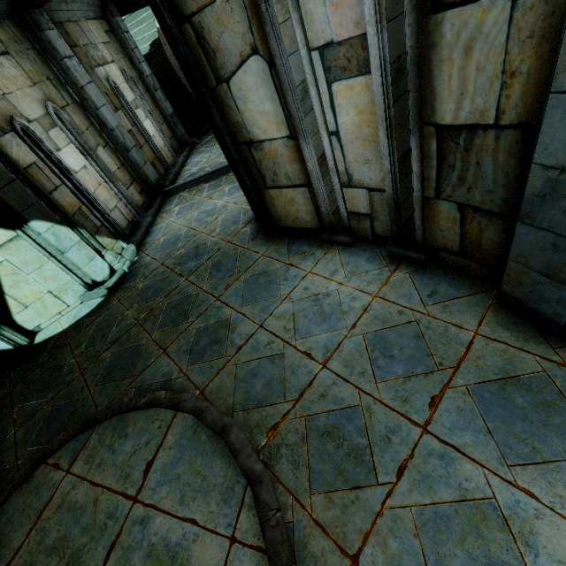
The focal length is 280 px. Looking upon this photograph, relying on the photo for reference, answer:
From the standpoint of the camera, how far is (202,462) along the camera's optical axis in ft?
8.09

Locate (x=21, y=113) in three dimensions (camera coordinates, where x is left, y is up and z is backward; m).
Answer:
(4.21, 2.73, -4.55)

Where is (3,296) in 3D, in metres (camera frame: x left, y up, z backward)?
(4.49, -0.22, -4.55)

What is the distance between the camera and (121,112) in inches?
281

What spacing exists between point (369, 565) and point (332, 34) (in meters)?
3.63

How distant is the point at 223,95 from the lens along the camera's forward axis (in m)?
3.07

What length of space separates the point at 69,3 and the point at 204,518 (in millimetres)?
9876

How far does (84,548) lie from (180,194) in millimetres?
6826

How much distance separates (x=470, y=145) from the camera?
2008 millimetres

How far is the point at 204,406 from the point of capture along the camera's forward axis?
110 inches

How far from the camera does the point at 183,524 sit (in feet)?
7.18

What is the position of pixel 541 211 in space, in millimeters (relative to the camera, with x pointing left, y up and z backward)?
(-1590, 438, -1739)

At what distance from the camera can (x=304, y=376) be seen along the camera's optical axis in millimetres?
2676

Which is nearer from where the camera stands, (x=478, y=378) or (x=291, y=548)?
(x=291, y=548)

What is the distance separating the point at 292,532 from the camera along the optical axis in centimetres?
193

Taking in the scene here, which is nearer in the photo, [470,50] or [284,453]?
[470,50]

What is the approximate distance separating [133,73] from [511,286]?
10.6m

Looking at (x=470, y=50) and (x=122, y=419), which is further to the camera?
(x=122, y=419)

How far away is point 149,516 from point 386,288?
2969 millimetres

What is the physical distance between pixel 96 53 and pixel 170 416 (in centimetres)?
865

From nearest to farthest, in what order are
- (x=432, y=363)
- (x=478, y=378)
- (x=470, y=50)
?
(x=470, y=50)
(x=478, y=378)
(x=432, y=363)

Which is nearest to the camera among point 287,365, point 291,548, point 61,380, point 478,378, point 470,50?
point 470,50

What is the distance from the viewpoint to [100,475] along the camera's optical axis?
272 centimetres
